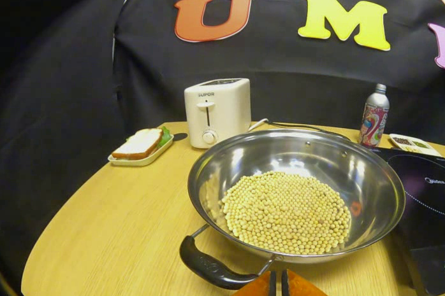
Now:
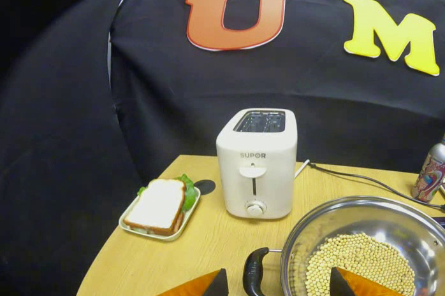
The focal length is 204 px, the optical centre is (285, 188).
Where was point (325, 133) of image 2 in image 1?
[283, 100]
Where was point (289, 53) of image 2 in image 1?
[253, 39]
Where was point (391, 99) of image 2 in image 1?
[343, 71]
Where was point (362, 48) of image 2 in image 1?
[314, 31]
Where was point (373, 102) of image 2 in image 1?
[327, 75]
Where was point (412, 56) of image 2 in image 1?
[362, 35]
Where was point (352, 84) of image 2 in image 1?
[306, 61]
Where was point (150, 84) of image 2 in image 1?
[144, 69]
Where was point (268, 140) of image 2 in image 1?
[220, 87]
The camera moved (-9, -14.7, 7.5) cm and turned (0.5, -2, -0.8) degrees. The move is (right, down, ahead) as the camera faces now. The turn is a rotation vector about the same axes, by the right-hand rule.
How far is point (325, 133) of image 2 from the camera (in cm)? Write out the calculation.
Match in image 1: (283, 100)
Lens distortion: too large to triangulate
Depth by eye ≈ 57.6 cm
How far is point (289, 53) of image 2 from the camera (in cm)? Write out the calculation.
Match in image 1: (253, 39)
Lens distortion: too large to triangulate
Depth by eye ≈ 43.7 cm
